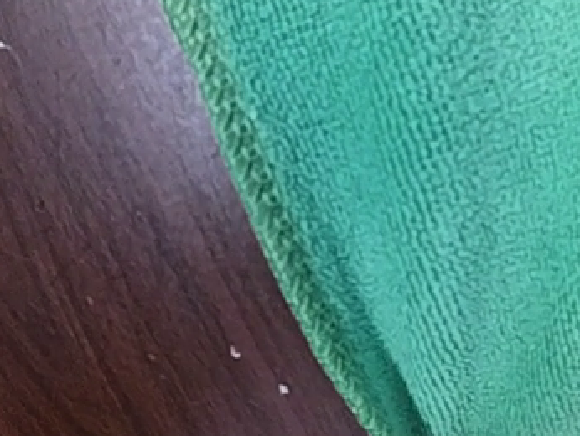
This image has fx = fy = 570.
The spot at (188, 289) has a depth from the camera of 4.2 in.
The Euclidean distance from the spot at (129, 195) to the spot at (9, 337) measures 2.5 in.
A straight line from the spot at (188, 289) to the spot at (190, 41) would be 1.8 in long.
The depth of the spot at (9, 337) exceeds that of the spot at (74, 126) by 1.2 in.
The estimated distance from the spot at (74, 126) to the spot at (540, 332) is 3.5 in.
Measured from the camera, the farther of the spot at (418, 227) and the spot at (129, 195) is the spot at (129, 195).
